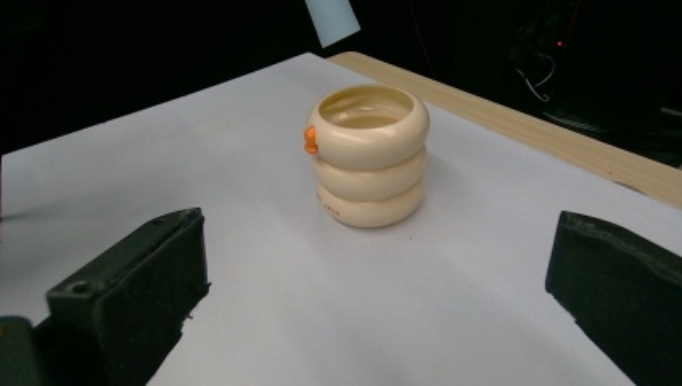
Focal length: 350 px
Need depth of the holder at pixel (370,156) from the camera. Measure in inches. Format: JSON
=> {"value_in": 10.2}
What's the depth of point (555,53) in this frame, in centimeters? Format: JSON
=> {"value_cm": 151.1}
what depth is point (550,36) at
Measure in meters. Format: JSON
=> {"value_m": 1.510}
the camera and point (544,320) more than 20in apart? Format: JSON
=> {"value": false}
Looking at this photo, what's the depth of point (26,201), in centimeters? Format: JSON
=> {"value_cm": 39.7}
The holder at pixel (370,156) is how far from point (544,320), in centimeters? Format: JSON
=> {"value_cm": 16.6}
